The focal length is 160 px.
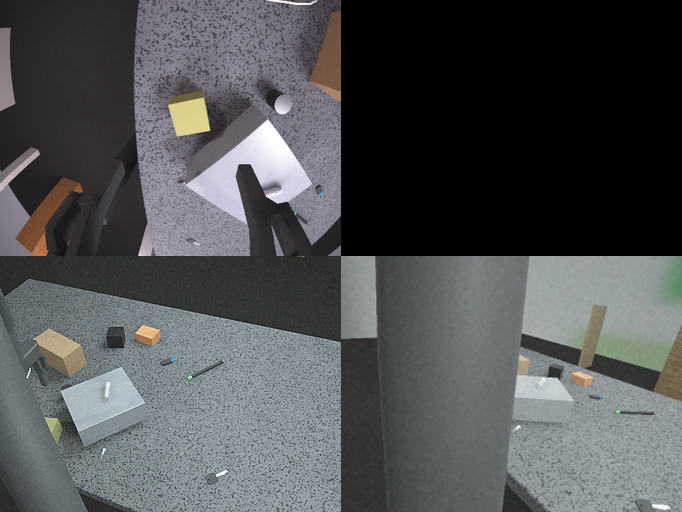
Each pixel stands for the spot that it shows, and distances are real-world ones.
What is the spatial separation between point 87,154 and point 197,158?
1411 mm

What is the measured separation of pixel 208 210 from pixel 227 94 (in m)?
0.27

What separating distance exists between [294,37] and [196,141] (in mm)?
234

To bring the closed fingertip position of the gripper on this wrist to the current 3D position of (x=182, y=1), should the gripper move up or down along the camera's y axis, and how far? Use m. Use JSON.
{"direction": "up", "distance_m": 0.207}

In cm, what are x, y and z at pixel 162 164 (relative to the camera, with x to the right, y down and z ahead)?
(-1.4, 6.7, 29.8)

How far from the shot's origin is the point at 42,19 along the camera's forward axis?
35.98 inches

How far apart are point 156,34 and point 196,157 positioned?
7.85 inches

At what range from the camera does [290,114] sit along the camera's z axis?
217 mm

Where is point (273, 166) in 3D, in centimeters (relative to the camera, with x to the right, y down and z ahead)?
(14.2, 5.4, 19.1)

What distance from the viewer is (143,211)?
5.237 ft

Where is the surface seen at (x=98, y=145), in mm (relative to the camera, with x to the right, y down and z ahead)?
(-620, 146, 1309)

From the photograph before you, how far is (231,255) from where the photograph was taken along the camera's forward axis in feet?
1.45

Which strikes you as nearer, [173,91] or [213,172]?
[213,172]

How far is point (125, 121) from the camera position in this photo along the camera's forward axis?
1.16m

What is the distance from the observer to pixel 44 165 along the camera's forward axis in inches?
65.02

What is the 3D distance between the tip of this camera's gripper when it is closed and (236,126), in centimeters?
13.8

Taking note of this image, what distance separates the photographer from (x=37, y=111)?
1.31 m

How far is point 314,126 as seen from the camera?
215 millimetres

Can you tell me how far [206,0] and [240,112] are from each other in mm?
174

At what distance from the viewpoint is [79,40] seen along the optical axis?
96.3 cm

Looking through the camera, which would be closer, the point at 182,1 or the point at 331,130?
the point at 182,1

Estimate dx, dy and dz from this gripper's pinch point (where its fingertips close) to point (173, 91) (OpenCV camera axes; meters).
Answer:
(-0.002, -0.085, 0.120)

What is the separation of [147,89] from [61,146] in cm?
161.8
